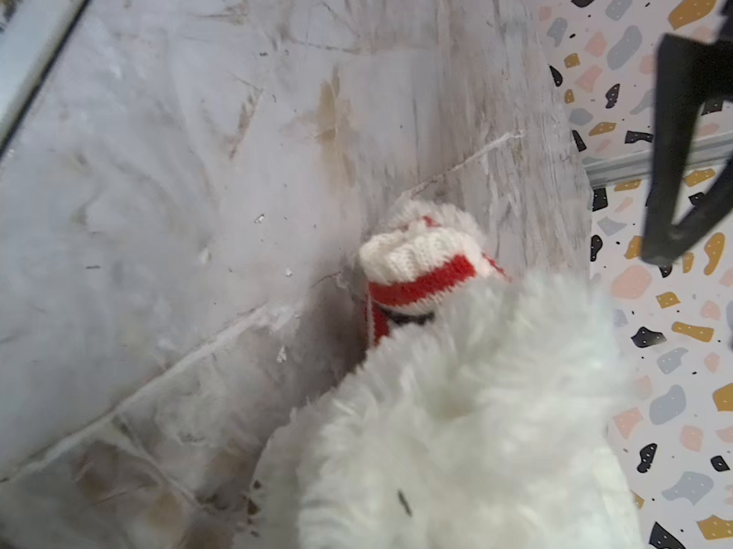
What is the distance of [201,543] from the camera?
0.147 meters

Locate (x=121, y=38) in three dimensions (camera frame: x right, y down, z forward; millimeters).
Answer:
(-81, -72, 144)

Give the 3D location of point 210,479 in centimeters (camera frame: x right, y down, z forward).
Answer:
(-5.8, 7.1, 15.2)

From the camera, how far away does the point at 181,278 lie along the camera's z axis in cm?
15.1

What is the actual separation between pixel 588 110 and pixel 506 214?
1.374 feet

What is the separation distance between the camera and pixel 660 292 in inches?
27.07

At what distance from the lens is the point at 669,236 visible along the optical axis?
0.570 feet

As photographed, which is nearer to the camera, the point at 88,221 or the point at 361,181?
the point at 88,221

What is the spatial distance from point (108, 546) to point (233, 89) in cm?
15.9

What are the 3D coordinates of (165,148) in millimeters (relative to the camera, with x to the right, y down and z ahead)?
(-71, -41, 152)

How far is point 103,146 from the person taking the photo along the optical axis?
0.136 metres

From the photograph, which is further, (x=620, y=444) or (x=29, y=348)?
(x=620, y=444)

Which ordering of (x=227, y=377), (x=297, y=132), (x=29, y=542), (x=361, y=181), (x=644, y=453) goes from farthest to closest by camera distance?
(x=644, y=453)
(x=361, y=181)
(x=297, y=132)
(x=227, y=377)
(x=29, y=542)

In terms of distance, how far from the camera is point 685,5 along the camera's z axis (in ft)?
1.855

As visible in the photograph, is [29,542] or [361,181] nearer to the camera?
[29,542]

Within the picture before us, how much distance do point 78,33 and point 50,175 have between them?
0.044 m

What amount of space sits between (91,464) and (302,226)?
12.0cm

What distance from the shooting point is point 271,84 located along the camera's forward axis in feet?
0.638

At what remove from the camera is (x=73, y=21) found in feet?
0.439

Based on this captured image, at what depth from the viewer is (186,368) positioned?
14.9cm

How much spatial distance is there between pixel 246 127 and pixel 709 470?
2.313 ft

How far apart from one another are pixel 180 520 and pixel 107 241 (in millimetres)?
92

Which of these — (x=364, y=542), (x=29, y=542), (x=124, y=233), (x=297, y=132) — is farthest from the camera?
(x=297, y=132)
